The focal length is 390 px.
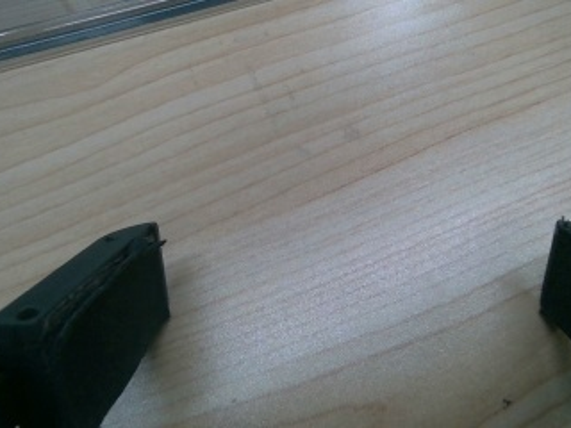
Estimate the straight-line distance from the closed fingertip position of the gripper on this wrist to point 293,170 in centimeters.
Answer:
2.6

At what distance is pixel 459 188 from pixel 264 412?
79mm

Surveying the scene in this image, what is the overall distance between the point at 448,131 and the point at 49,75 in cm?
13.7

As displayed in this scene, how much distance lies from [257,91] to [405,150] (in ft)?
0.17

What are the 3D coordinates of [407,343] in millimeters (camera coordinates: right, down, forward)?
(30, 31, 91)

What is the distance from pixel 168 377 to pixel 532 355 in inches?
3.40

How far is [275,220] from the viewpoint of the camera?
0.358 feet

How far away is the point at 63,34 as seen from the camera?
147 millimetres

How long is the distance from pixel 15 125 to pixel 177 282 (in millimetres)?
81

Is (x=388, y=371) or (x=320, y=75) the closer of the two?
(x=388, y=371)

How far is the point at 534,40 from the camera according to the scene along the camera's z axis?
0.13m

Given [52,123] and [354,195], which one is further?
[52,123]

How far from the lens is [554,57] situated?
12.8 centimetres

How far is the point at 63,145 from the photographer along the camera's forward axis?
0.13 metres

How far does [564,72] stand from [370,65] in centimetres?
6.6

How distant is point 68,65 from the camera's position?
142mm

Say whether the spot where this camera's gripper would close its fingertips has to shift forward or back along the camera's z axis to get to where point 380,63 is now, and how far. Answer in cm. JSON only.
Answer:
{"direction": "forward", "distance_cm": 1.9}

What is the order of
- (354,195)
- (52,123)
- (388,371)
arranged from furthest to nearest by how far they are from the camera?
(52,123)
(354,195)
(388,371)

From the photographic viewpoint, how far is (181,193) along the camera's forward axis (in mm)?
115

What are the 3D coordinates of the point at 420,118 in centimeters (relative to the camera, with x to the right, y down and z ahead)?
(4.3, -3.0, 12.0)

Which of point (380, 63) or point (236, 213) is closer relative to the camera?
point (236, 213)

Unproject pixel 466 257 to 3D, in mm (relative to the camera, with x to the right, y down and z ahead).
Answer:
(48, 12, 99)

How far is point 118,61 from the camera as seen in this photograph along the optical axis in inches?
5.56

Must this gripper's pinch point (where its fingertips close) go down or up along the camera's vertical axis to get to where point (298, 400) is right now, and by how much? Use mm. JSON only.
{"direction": "down", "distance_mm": 35}

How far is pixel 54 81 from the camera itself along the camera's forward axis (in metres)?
0.14

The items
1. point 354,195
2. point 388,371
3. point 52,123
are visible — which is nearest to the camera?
point 388,371

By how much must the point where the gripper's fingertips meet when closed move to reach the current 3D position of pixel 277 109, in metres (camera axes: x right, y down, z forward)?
(-0.020, -0.041, 0.014)
